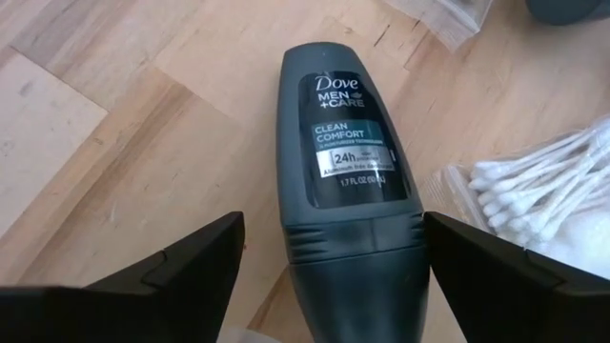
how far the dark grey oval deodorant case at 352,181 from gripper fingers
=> My estimate: 26 mm.
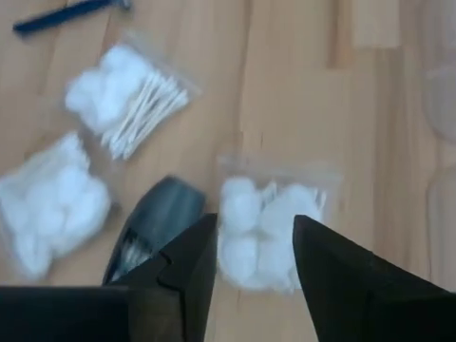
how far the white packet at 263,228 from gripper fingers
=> My estimate: 110 mm.
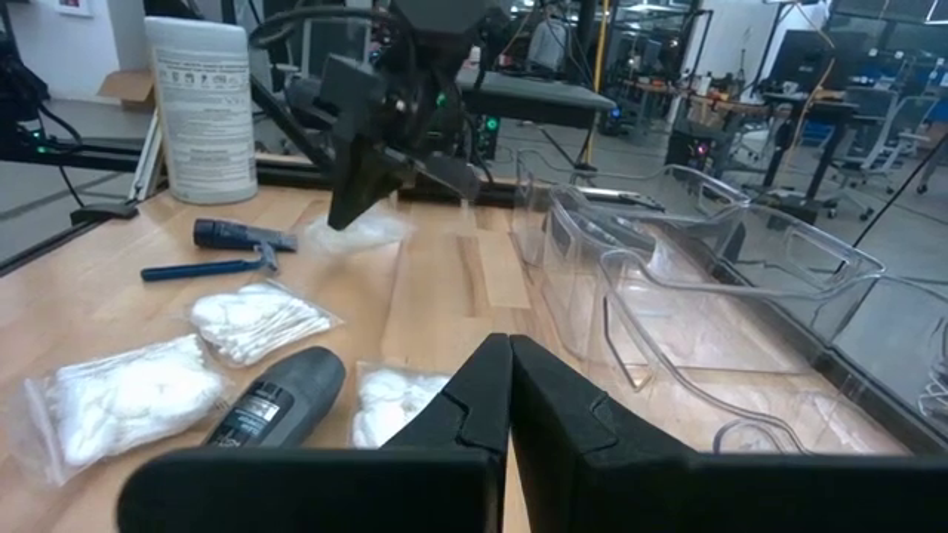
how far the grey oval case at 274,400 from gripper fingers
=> My estimate: 199 mm.
